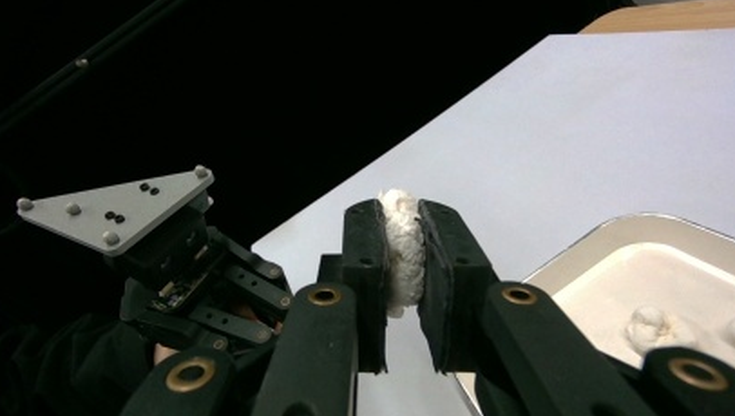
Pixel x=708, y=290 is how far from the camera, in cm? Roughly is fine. 19 centimetres
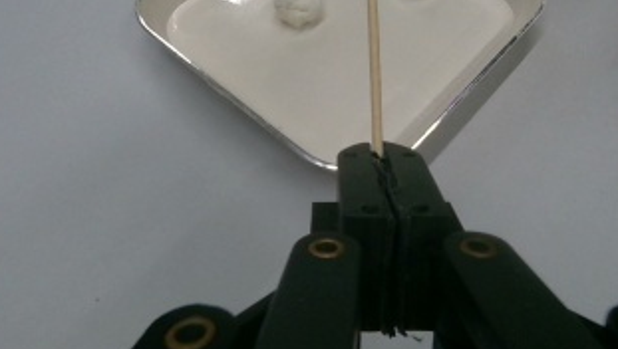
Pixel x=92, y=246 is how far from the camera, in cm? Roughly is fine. 16 centimetres
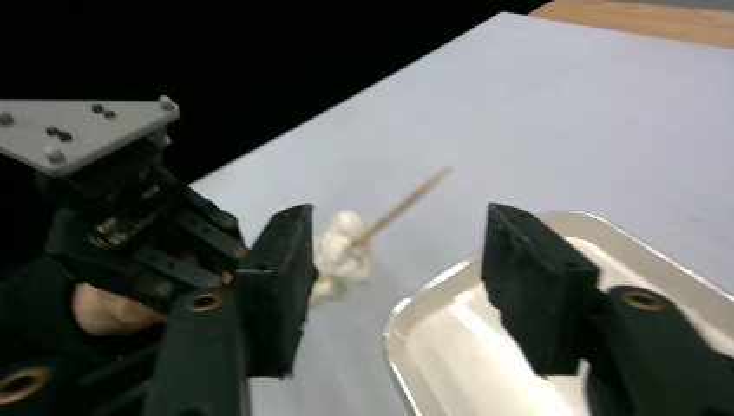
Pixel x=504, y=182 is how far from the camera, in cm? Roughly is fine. 30 centimetres
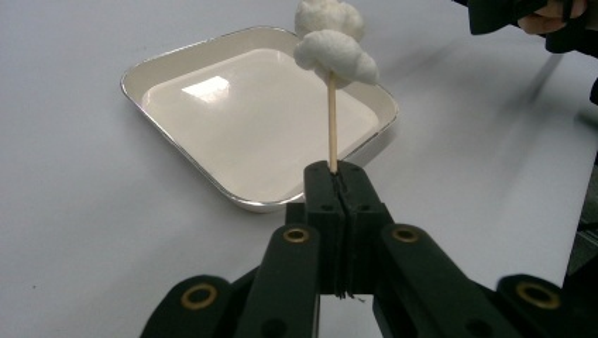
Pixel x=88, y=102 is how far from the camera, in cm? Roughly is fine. 20 centimetres
